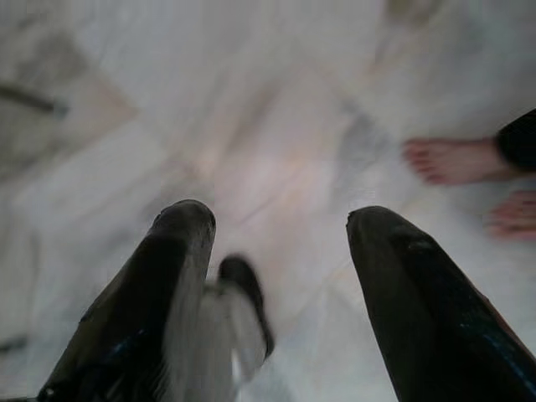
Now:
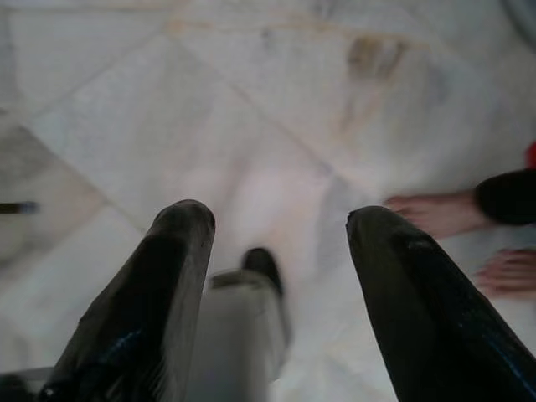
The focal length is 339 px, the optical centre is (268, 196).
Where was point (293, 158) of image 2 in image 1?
[320, 92]
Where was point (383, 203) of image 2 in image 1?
[402, 146]
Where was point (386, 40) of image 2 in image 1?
out of view
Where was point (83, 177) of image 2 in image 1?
[112, 87]
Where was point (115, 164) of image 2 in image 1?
[145, 77]
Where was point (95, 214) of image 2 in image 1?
[120, 124]
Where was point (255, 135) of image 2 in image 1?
[285, 64]
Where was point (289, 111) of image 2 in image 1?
[323, 45]
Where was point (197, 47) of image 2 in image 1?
out of view
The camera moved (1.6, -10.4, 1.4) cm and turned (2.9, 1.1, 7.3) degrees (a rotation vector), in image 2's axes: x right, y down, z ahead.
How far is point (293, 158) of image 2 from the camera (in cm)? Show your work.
Same point in image 1: (320, 92)
Lens distortion: small
With the camera's turn undone = (320, 92) rotated by (-2.9, -1.1, -7.3) degrees = (300, 105)
Disparity in y = 105 - 158 = -53 px
Pixels from centre = 105 - 196 = -91 px
Depth = (focal length * move down - pixels from centre * move ahead) / disparity = (339 * (-10.4) - (-91) * 1.4) / (-53) = (-3525.6 - (-127.4)) / (-53) = -3398.2 / (-53) = 64.1 cm
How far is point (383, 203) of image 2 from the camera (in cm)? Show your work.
Same point in image 1: (402, 146)
Lens distortion: small
With the camera's turn undone = (402, 146) rotated by (-2.9, -1.1, -7.3) degrees = (387, 148)
Disparity in y = 148 - 203 = -55 px
Pixels from centre = 148 - 196 = -48 px
Depth = (focal length * move down - pixels from centre * move ahead) / disparity = (339 * (-10.4) - (-48) * 1.4) / (-55) = (-3525.6 - (-67.2)) / (-55) = -3458.4 / (-55) = 62.9 cm
